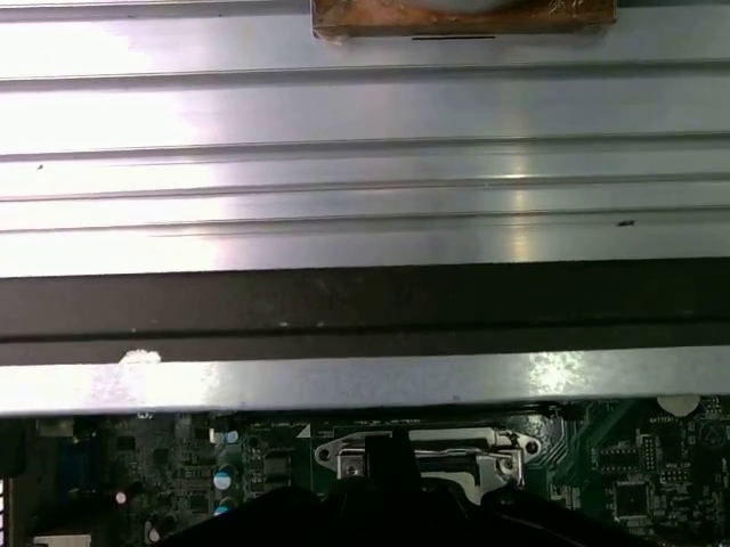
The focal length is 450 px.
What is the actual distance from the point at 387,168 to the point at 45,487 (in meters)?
0.212

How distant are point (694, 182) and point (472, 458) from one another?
194 millimetres

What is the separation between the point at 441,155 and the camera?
24.2 cm

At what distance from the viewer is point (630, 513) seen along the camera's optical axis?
0.671ft

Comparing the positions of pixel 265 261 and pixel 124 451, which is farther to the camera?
pixel 265 261

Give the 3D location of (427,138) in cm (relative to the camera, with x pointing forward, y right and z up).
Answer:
(24.1, 3.4, 7.5)

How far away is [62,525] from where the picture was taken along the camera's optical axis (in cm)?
18.0

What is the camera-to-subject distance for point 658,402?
0.205 meters

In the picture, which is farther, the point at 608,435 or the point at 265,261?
the point at 265,261

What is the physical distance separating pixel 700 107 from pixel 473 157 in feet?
0.418

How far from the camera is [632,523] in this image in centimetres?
20.4

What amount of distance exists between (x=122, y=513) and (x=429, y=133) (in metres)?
0.235

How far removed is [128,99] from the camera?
0.777 ft

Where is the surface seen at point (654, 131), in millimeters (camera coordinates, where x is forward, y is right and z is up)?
(243, 158, 80)

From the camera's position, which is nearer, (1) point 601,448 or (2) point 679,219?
(1) point 601,448

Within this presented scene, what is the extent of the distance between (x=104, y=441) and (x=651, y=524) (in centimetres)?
25.2

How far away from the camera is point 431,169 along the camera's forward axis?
0.794 ft

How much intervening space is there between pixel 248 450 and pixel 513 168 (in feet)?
0.641

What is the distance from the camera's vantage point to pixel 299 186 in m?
0.241

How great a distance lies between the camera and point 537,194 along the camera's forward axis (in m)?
0.244

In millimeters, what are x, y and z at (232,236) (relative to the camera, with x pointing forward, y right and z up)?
(242, -70, 22)
